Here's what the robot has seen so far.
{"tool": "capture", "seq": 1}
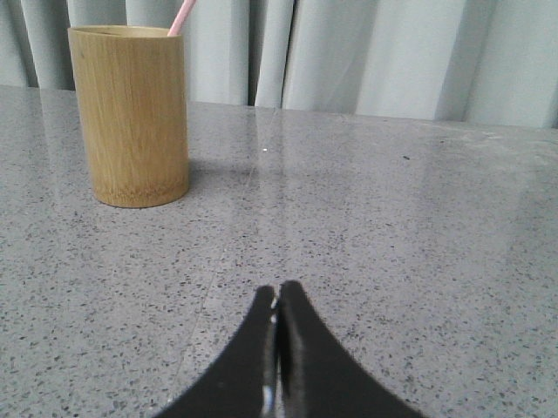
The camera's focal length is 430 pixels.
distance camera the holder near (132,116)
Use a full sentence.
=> By my estimate, the holder near (132,116) is 0.306 m from the camera.
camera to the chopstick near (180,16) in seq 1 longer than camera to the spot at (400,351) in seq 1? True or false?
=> true
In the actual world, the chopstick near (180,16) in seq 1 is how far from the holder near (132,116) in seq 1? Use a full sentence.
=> The distance from the chopstick near (180,16) in seq 1 to the holder near (132,116) in seq 1 is 0.081 m.
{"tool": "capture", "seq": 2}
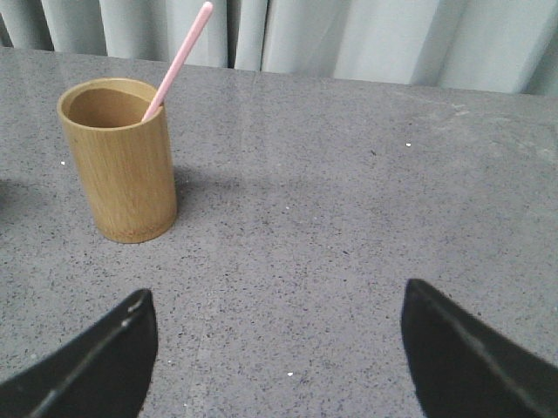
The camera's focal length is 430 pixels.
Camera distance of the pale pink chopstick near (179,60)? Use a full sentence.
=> Looking through the camera, the pale pink chopstick near (179,60) is about 0.319 m away.
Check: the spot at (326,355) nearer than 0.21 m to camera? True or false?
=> false
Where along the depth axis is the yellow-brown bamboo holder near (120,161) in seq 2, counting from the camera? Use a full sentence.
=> The yellow-brown bamboo holder near (120,161) in seq 2 lies at roughly 0.335 m from the camera.
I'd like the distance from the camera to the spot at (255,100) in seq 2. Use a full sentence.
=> The image puts the spot at (255,100) in seq 2 at a depth of 0.612 m.
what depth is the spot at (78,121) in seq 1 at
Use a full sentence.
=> The distance between the lens and the spot at (78,121) in seq 1 is 0.541 m.
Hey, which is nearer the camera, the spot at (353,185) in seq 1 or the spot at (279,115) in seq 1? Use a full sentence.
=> Measured from the camera, the closer of the spot at (353,185) in seq 1 and the spot at (279,115) in seq 1 is the spot at (353,185) in seq 1.
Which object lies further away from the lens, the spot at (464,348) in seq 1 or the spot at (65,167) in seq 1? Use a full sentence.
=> Between the spot at (65,167) in seq 1 and the spot at (464,348) in seq 1, the one that lies farther from the camera is the spot at (65,167) in seq 1.
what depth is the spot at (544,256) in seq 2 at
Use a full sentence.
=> From the lens, the spot at (544,256) in seq 2 is about 0.434 m away.
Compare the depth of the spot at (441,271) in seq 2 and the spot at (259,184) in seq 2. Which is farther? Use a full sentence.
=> Comparing how far the spot at (441,271) in seq 2 and the spot at (259,184) in seq 2 are from the camera, the farther is the spot at (259,184) in seq 2.
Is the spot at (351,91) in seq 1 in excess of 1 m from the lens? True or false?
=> false
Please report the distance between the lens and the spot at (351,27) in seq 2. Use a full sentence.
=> The camera is separated from the spot at (351,27) in seq 2 by 0.664 m.
